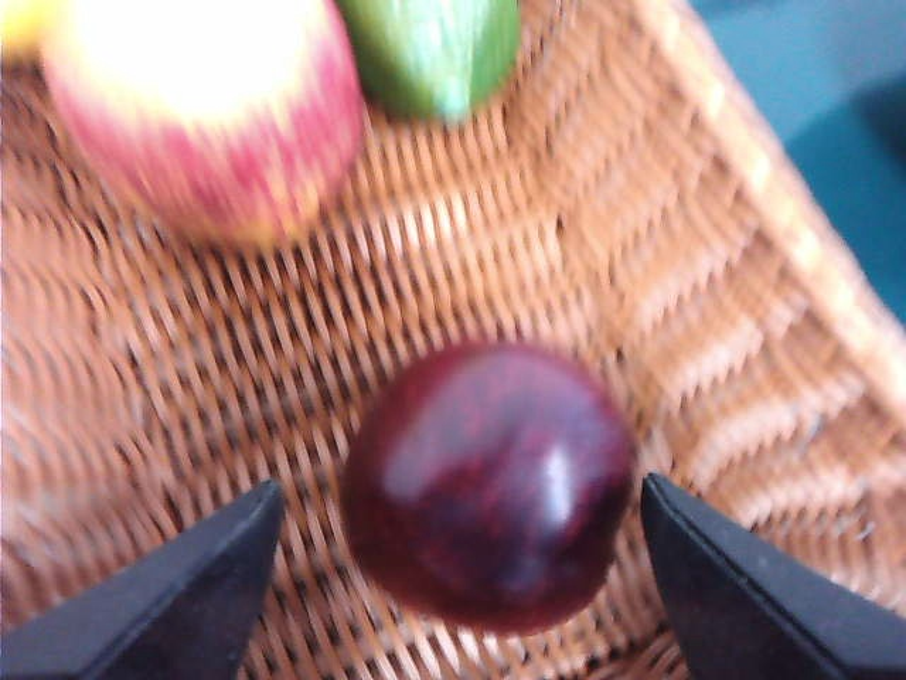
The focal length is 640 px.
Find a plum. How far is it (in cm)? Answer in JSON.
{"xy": [487, 482], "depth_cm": 11.6}
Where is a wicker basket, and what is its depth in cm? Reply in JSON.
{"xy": [735, 327], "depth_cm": 15.6}
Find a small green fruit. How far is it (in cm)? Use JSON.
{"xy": [433, 50], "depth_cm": 16.7}
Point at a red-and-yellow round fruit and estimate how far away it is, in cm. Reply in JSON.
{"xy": [207, 114], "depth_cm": 13.6}
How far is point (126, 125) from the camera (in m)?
0.137
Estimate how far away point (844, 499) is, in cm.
14.2
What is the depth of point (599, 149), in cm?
18.1
